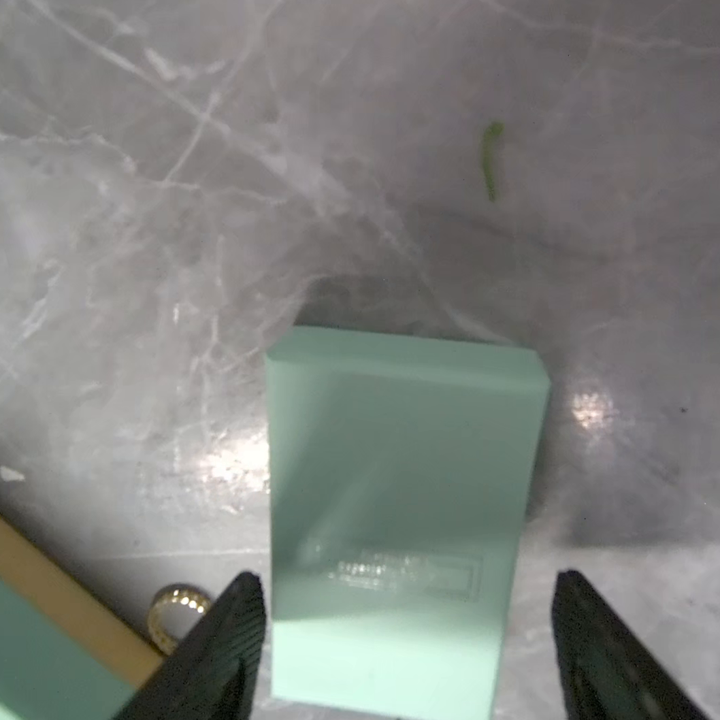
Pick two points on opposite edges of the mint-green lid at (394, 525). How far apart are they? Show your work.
Actual size ≈ 4.8 cm
Opposite edges: (269, 508), (519, 542)
Apparent size = √((519 - 269)² + (542 - 508)²) = 252 px
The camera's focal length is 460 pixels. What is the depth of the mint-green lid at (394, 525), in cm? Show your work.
Depth = focal length × actual size / apparent size = 460 × 4.8 / 252 = 8.8 cm
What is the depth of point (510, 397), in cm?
8.0
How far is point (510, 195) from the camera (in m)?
0.087
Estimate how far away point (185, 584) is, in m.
0.120
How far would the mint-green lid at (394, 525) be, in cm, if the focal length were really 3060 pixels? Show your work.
Depth = focal length × actual size / apparent size = 3060 × 4.8 / 252 = 58.3 cm
